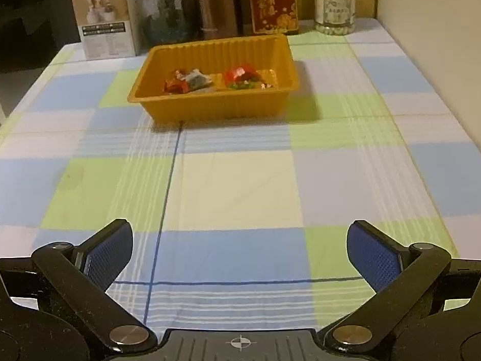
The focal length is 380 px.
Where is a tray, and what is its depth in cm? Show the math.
Position in the image: (214, 107)
Opposite edges: (129, 92), (297, 71)
Apparent span = sqrt((297 - 129)**2 + (92 - 71)**2) = 169 px
True span ~ 27.4 cm
Distance from the camera = focal length * true span / apparent span = 380 * 27.4 / 169 = 61.6 cm
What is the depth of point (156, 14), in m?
0.821
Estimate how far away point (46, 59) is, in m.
1.065
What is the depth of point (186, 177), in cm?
52.4
